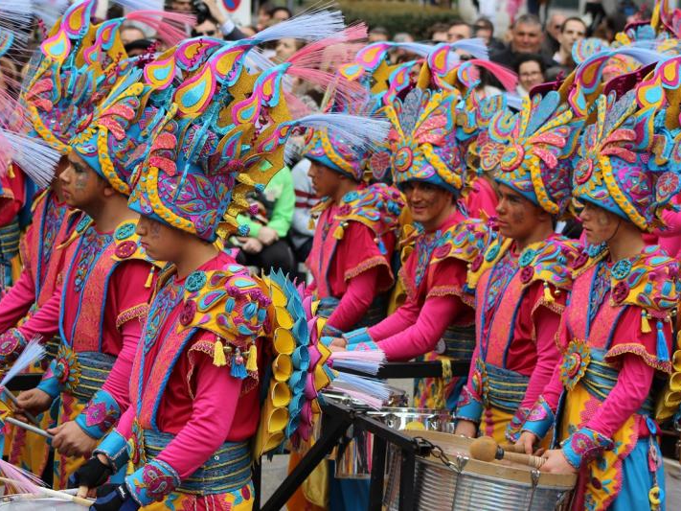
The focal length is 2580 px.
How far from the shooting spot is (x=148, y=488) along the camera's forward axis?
825 cm

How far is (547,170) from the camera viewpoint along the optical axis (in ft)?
35.4

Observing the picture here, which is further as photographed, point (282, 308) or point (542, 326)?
point (542, 326)

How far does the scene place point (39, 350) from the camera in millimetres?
9440

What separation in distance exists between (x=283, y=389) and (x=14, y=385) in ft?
7.61

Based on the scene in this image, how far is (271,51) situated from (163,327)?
13486mm

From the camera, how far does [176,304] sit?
8810 mm

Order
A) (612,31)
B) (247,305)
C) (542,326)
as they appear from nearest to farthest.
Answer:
(247,305), (542,326), (612,31)

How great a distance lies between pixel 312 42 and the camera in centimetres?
992

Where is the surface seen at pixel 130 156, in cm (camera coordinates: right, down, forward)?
(-85, -40, 1048)

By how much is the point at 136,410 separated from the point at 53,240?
3.00 m

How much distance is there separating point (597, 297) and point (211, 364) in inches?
79.4

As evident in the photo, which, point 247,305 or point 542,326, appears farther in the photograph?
point 542,326

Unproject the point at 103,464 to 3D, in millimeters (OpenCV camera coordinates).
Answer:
(-815, 719, 8871)

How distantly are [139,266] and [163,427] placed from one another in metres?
1.81

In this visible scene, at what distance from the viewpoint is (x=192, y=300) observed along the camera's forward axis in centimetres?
858

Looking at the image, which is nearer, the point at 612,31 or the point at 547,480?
the point at 547,480

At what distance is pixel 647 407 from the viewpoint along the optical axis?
384 inches

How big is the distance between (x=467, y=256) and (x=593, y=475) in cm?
249

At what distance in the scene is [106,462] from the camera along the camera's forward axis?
889cm

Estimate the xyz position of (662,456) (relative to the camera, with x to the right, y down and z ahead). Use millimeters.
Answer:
(1305, 816, 10460)

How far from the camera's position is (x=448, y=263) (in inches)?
479

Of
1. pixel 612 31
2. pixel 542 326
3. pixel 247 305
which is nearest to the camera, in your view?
pixel 247 305
